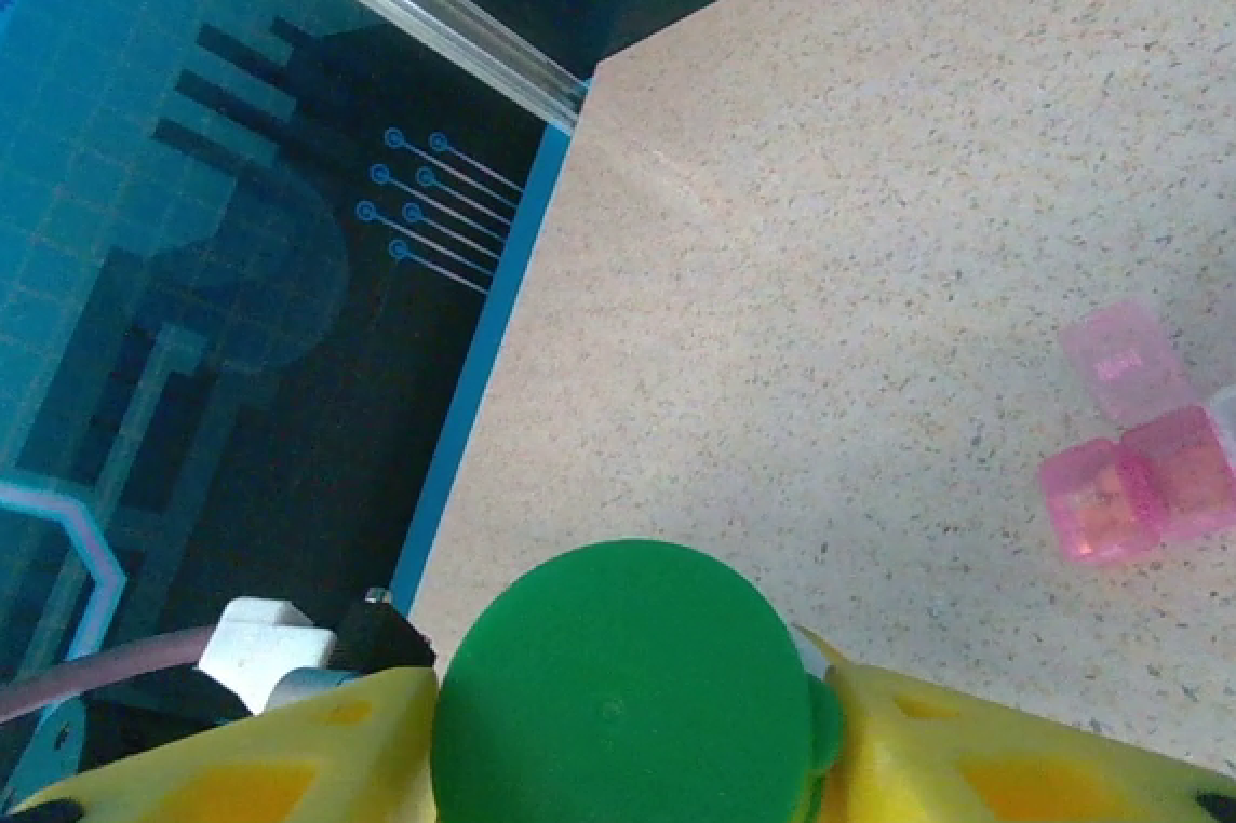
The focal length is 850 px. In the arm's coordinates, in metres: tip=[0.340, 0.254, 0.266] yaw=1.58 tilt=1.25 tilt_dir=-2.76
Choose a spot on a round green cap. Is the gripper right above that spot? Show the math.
Round green cap: at (625, 724)
Going straight down, the gripper lands at: (629, 711)
Error right in the picture ≈ 0.009 m
Error up in the picture ≈ -0.005 m
Picture right, in the arm's axes = (cos(yaw), sin(yaw)) = (cos(1.58), sin(1.58)) = (-0.009, 1.000)
Picture up, in the arm's axes = (-sin(yaw), cos(yaw)) = (-1.000, -0.009)
Move = error right × picture right + error up × picture up = 0.009 × (-0.009, 1.000) + (-0.005) × (-1.000, -0.009) = (0.005, 0.009) m
New position = tip + move = (0.340, 0.254) + (0.005, 0.009) = (0.345, 0.263) m
Distance to move = √(0.005² + 0.009²) = 0.010 m
Lined up (within 0.02 m)? 0.010 < 0.02, so yes
